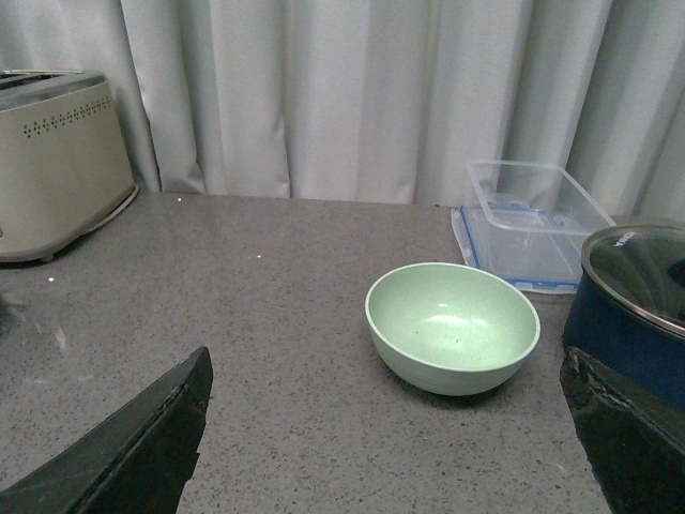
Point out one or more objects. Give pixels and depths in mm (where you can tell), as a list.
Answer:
- clear plastic container (530, 220)
- dark blue pot (637, 321): 290 mm
- green bowl (453, 327): 394 mm

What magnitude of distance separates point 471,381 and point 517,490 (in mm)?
72

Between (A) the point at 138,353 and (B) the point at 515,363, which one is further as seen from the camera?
(A) the point at 138,353

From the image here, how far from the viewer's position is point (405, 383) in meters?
0.346

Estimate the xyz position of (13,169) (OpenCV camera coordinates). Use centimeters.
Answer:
(-35.3, -9.9, 45.2)

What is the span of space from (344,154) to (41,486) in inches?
23.58

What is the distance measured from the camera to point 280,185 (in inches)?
26.21

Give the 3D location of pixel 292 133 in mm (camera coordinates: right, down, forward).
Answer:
(-74, -191, 629)

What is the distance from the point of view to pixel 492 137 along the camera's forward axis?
1.962ft

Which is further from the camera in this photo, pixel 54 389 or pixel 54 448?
pixel 54 389

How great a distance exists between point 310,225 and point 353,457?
1.180ft

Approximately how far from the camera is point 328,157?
633 mm

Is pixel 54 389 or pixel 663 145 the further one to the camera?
pixel 663 145

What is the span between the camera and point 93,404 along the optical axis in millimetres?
330

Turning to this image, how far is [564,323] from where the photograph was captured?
0.414m

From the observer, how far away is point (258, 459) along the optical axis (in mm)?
288

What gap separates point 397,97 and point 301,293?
1.008 ft

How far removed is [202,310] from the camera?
43.2 centimetres
